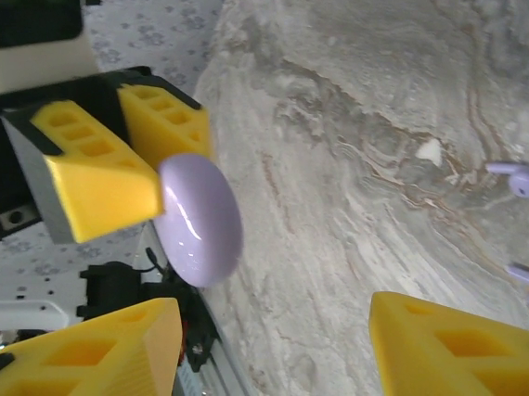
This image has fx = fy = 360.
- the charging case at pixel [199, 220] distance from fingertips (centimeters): 3.9
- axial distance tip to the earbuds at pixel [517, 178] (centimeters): 11.2
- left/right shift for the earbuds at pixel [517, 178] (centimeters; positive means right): 13.9
